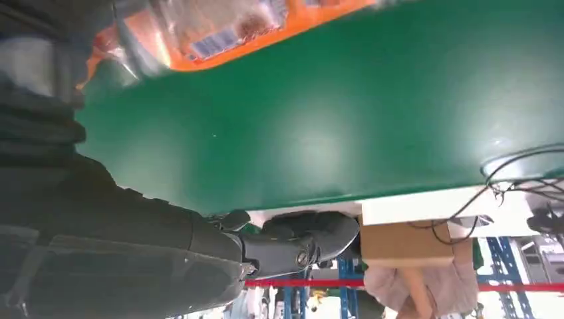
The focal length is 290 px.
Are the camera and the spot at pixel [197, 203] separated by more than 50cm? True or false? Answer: true
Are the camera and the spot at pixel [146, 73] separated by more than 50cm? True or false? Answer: false
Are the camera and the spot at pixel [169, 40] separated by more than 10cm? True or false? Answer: true
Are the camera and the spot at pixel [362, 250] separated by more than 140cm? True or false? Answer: false
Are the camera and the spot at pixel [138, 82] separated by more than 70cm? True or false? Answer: false
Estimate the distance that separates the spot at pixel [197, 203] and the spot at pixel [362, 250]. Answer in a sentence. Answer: The straight-line distance between the spot at pixel [197, 203] and the spot at pixel [362, 250] is 0.437m.
